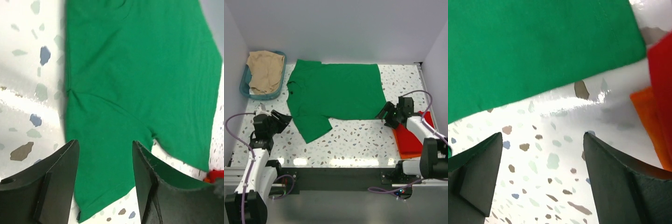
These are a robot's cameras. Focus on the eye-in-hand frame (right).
Q1. what sideways move puts the gripper in line with the red-orange shirt at (x=671, y=102), in centimetres?
A1. 6.6 right

